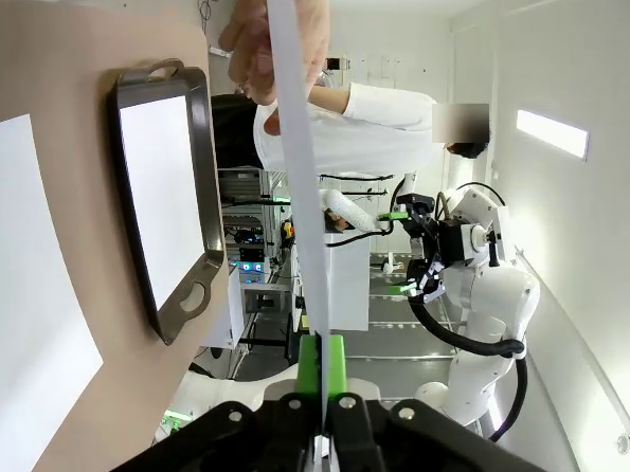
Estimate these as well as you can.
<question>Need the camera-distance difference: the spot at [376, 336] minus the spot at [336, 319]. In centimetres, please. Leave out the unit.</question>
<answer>257.6</answer>
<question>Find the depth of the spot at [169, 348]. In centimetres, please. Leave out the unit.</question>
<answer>59.4</answer>
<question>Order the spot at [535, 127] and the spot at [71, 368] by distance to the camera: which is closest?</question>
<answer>spot at [71, 368]</answer>
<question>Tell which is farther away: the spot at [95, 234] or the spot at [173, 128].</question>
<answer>spot at [173, 128]</answer>
